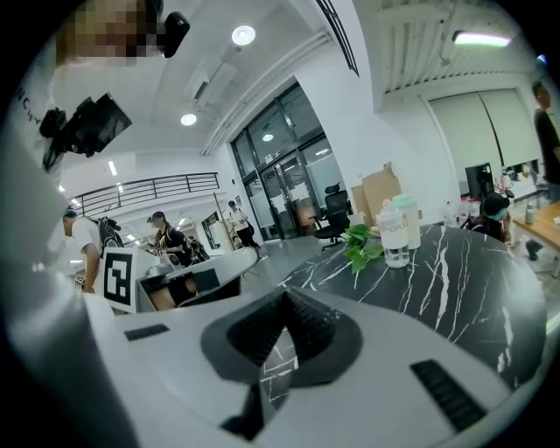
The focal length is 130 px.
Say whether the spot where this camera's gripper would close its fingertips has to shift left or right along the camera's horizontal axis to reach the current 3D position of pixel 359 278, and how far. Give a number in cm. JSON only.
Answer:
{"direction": "right", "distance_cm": 23.6}

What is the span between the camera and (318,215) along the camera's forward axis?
3.555 m

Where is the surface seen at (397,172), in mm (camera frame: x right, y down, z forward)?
(2222, -989, 2068)

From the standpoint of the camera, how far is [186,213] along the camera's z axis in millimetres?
4840

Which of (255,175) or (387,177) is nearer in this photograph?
(387,177)

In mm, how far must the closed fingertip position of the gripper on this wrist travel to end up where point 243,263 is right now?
52

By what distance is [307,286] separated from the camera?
0.432m

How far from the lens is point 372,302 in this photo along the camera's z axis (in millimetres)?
256

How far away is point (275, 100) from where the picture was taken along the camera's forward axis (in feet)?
10.803

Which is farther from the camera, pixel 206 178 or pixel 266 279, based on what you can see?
pixel 206 178

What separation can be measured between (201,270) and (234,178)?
5.217 meters

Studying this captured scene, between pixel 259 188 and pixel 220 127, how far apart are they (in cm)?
270.2

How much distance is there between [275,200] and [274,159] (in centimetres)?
130.8

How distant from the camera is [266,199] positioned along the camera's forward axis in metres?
4.488

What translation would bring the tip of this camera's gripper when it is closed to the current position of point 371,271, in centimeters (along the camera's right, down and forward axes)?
(28.3, 10.4, 26.1)

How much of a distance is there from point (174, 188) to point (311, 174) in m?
4.816

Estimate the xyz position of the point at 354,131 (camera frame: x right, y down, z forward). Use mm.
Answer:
(1468, -1929, 2293)

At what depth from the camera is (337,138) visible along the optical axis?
8.353ft

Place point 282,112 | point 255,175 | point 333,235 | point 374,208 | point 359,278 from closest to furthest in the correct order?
point 359,278 → point 333,235 → point 374,208 → point 282,112 → point 255,175

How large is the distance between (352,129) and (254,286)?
365.2cm

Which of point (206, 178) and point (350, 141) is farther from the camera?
point (206, 178)

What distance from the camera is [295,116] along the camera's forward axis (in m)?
3.226

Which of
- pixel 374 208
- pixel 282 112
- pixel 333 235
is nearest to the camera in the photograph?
pixel 333 235

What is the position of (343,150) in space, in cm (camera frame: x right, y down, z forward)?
(127.0, -159.2, 255.8)

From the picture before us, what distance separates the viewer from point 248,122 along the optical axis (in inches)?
158.65

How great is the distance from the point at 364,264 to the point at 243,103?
504.6cm

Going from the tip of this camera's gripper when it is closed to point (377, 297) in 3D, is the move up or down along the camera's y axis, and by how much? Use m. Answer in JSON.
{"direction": "down", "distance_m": 0.131}
